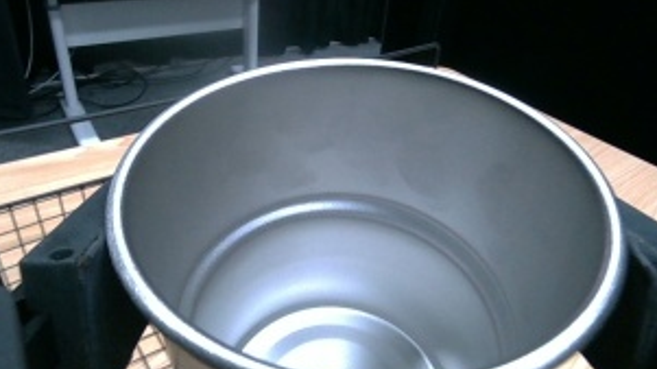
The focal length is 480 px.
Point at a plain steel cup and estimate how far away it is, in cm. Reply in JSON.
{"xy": [365, 228], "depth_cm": 11.7}
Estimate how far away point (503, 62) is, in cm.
128.4
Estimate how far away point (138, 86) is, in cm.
194.1
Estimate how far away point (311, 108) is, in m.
0.100
